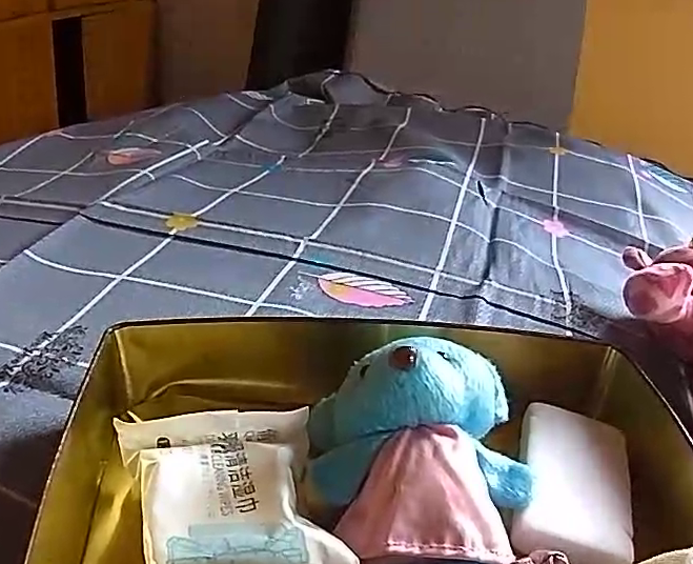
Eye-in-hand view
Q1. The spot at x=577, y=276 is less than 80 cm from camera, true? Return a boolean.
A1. True

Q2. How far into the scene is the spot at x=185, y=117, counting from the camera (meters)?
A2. 0.830 m

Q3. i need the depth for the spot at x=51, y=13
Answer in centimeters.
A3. 101.7 cm

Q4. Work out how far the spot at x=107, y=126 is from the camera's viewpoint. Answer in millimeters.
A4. 798 mm

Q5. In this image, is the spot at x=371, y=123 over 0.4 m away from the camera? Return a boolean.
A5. True

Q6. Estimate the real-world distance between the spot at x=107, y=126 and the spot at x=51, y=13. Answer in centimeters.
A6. 41.8 cm

